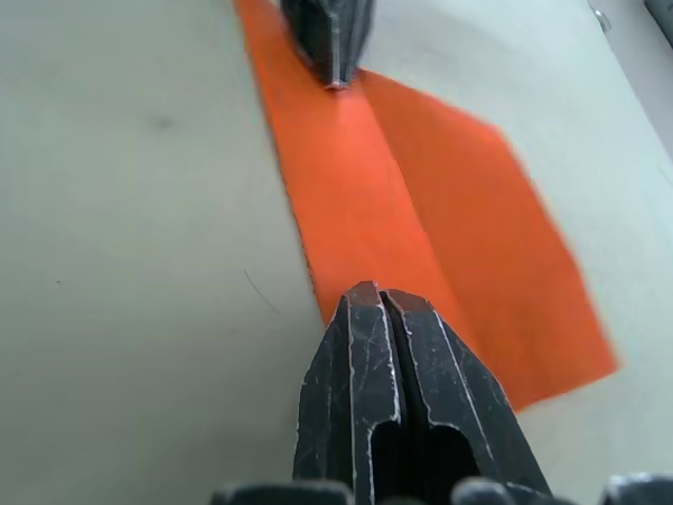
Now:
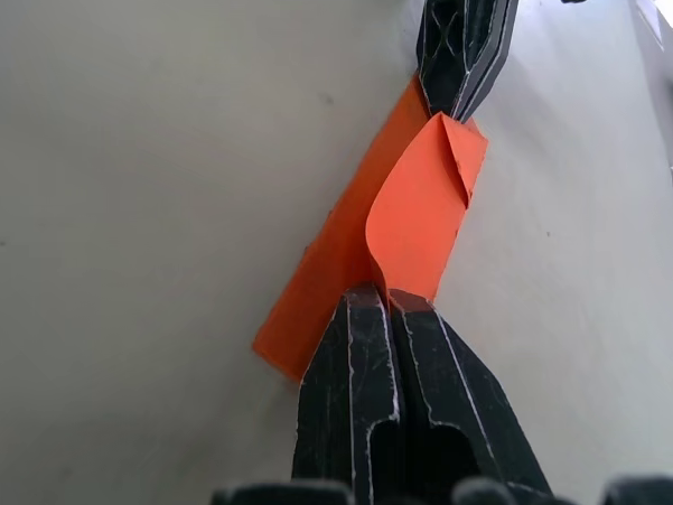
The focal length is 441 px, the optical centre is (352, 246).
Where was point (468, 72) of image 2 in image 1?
[335, 15]
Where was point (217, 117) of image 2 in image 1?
[49, 210]
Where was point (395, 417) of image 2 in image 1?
on the gripper
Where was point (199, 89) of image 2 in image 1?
[12, 187]
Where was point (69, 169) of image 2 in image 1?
out of view
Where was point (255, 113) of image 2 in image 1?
[97, 182]
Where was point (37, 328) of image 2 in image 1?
out of view
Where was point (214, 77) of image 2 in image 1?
[26, 164]
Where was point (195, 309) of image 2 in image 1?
[105, 450]
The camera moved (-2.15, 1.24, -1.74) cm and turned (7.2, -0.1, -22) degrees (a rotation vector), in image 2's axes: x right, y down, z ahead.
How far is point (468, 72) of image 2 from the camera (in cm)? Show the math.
In image 1: (335, 15)
Lens distortion: small
With the camera's turn undone = (335, 15) rotated by (-7.2, 0.1, 22) degrees = (410, 90)
Disparity in x = 410 - 468 = -58 px
Pixels from centre = 410 - 352 = 58 px
Depth = (focal length * move right - pixels from centre * move ahead) / disparity = (441 * (-2.15) - 58 * (-1.74)) / (-58) = (-948.15 - (-100.92)) / (-58) = -847.23 / (-58) = 14.6 cm
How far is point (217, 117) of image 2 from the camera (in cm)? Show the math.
In image 1: (49, 210)
Lens distortion: small
With the camera's turn undone = (49, 210) rotated by (-7.2, 0.1, 22) degrees = (80, 156)
Disparity in x = 80 - 217 = -137 px
Pixels from centre = 80 - 352 = -272 px
Depth = (focal length * move right - pixels from centre * move ahead) / disparity = (441 * (-2.15) - (-272) * (-1.74)) / (-137) = (-948.15 - 473.28) / (-137) = -1421.43 / (-137) = 10.4 cm
